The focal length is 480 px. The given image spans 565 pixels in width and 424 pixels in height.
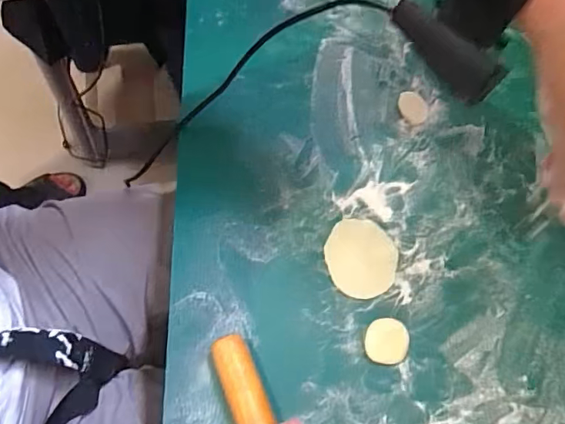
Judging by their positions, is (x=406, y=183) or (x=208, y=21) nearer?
(x=406, y=183)

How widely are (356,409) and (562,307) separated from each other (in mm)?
192

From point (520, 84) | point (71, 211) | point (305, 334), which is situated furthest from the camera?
point (71, 211)

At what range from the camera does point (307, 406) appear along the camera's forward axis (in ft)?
1.205

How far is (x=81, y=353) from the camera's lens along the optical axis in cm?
45.6

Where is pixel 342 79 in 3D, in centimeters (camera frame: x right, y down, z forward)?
(6.2, -13.6, 48.9)

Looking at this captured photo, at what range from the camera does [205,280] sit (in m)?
0.405

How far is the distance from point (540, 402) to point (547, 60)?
0.867ft

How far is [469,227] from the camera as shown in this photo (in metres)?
0.424

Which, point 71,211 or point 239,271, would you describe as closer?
point 239,271

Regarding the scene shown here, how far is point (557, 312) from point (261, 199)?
26.7 cm

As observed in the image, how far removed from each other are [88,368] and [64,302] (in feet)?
0.238

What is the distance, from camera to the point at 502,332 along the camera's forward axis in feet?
1.267

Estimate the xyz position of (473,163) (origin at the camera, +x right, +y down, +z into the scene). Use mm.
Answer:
(179, -45, 450)

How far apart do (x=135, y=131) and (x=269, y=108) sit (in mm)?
774

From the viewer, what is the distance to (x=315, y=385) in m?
0.372

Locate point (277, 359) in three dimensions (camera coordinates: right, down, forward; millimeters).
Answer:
(-4, 117, 381)

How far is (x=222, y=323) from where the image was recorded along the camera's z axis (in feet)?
1.285

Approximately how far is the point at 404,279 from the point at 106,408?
1.066 ft

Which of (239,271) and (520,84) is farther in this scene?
(520,84)

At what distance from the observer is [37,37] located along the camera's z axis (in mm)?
872

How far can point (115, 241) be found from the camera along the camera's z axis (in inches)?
20.48

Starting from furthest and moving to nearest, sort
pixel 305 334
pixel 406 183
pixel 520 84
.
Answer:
pixel 520 84, pixel 406 183, pixel 305 334
